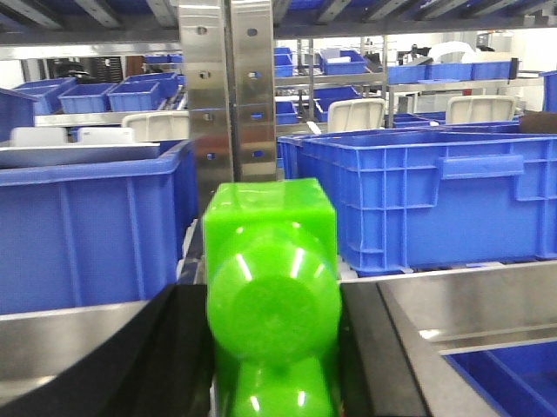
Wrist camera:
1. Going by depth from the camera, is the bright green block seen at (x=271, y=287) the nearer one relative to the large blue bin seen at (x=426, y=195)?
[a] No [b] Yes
b
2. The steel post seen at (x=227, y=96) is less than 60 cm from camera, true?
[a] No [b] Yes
b
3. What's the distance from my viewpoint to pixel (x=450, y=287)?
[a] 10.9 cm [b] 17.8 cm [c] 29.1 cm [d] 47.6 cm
d
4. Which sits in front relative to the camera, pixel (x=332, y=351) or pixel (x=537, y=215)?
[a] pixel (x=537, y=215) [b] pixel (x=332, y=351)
b
